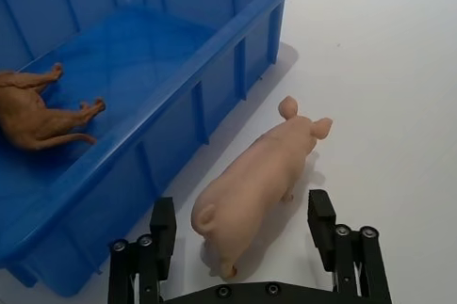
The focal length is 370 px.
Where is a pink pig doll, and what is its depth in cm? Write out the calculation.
Pixel: (257, 175)
Endpoints: (230, 163), (280, 201)
Apparent size = sqrt((280 - 230)^2 + (201 - 163)^2) = 63 px
True size: about 3.1 cm
Distance from the camera = focal length * true size / apparent size = 370 * 3.1 / 63 = 18.2 cm
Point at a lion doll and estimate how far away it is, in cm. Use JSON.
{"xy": [17, 107], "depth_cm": 21.3}
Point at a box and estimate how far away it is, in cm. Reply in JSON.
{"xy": [204, 107], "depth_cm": 21.7}
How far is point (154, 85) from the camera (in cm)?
27.7
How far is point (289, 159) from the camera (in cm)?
18.8
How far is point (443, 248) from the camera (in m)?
0.194
